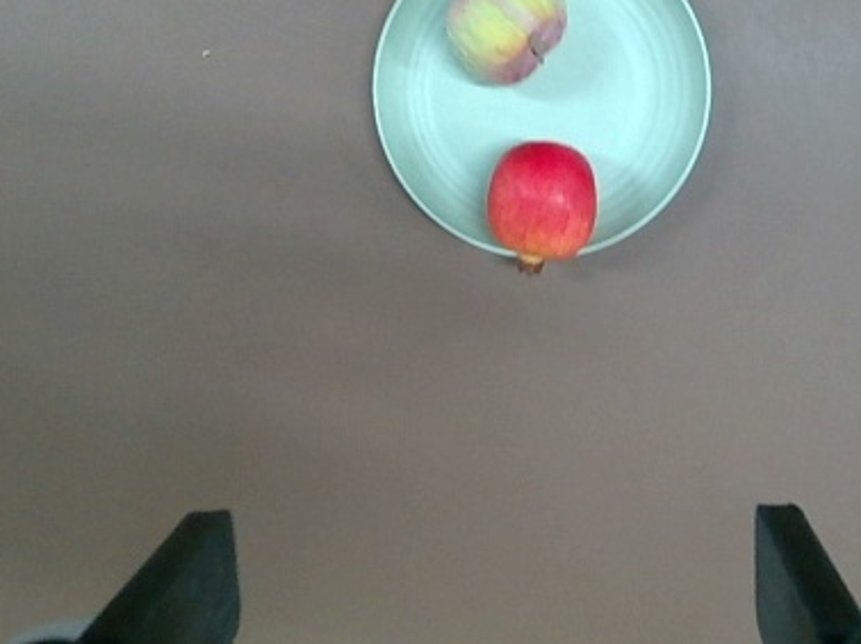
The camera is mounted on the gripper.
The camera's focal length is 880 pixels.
Operator: Forward distance along the approach axis, fingertips to the red pomegranate-like fruit?
Robot: Roughly 39 cm ahead of the tips.
Operator: In the direction the gripper is pointing, how far off is the blushed peach?
Robot: The blushed peach is 39 cm ahead.
